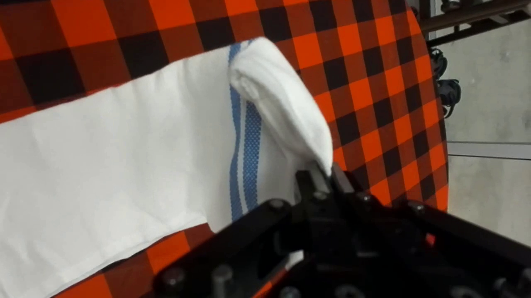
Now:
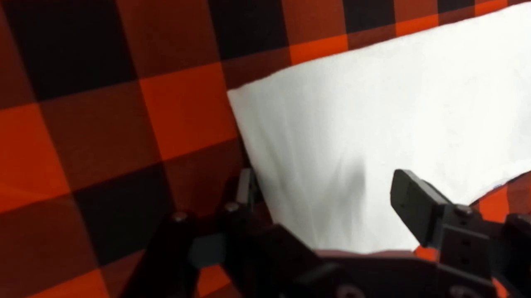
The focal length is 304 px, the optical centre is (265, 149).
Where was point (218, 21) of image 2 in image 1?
out of view
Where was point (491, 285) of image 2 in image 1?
on the gripper
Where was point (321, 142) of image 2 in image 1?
[16, 186]
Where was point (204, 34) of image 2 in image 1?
out of view
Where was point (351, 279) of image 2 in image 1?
on the gripper
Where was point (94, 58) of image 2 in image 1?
out of view
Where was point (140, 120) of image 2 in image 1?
out of view
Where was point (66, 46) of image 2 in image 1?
out of view
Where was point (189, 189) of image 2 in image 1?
out of view
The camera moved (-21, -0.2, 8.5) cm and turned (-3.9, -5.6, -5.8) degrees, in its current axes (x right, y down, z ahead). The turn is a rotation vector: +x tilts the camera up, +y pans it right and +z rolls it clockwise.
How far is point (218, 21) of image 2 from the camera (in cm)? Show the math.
Same point in image 1: out of view, so can't triangulate
Estimated depth ≈ 14.9 cm
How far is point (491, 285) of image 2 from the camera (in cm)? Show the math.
Same point in image 1: it moves with the camera, so can't triangulate
Estimated depth ≈ 7.6 cm
